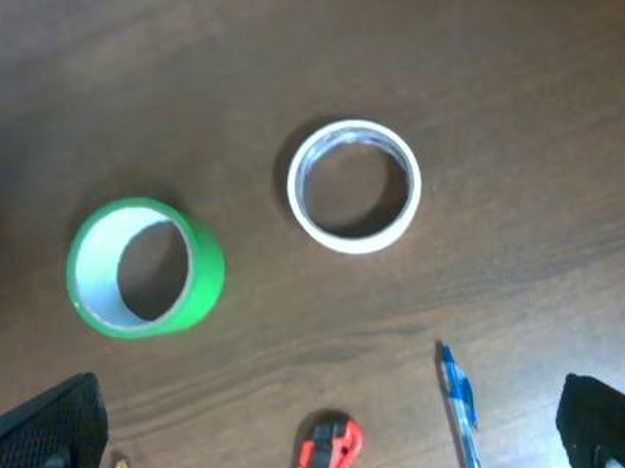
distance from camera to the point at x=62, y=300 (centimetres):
36.7
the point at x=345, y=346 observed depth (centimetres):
33.4
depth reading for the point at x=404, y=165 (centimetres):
33.8
